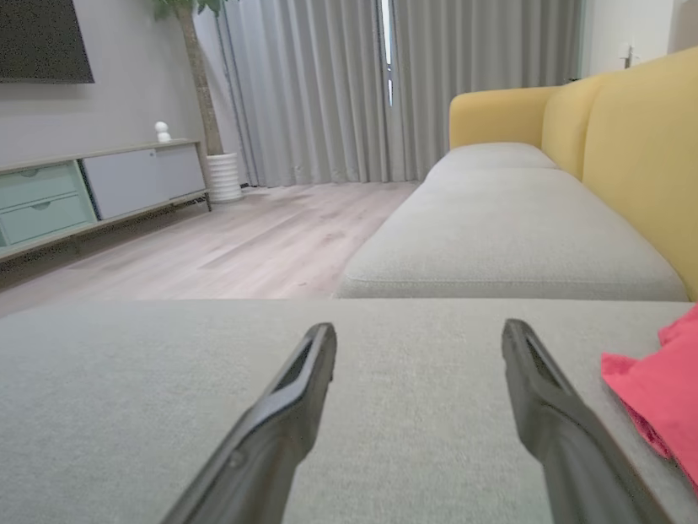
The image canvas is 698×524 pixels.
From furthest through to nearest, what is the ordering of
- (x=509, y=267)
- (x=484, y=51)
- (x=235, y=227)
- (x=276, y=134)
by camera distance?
1. (x=276, y=134)
2. (x=484, y=51)
3. (x=235, y=227)
4. (x=509, y=267)

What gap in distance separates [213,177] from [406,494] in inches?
133.26

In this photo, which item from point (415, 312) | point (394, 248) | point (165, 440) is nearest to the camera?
point (165, 440)

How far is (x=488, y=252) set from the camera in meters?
0.648

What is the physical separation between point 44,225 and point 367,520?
237.0 centimetres

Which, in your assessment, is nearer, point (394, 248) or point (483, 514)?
point (483, 514)

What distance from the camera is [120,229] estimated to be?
2.916 metres

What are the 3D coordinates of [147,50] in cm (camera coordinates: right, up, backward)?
(-136.3, 144.0, -317.5)

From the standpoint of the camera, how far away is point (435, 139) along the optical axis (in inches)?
141.32

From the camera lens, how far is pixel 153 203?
2702 mm

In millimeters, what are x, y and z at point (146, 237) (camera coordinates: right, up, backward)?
(-1165, 133, -2631)

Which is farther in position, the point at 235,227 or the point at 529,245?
the point at 235,227

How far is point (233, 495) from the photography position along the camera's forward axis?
63mm

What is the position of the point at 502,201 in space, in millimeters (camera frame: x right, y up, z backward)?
(350, 140, -924)

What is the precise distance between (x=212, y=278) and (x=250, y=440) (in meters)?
1.800

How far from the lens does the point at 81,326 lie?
513 millimetres

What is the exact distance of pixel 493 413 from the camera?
25.6 cm

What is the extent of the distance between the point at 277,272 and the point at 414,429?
1.539 metres

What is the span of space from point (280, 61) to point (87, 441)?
3971 mm

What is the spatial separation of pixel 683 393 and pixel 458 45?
3.644m

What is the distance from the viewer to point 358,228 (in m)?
2.334

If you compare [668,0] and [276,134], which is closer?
[668,0]

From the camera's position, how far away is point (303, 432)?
82 mm
